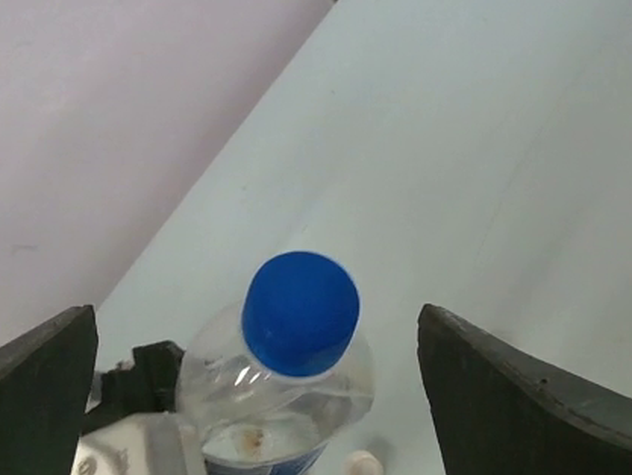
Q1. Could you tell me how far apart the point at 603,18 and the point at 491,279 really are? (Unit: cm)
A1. 29.5 centimetres

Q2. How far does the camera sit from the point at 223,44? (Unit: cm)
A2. 87.2 centimetres

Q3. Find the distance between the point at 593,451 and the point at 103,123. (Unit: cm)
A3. 81.0 centimetres

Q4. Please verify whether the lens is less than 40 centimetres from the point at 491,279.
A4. Nope

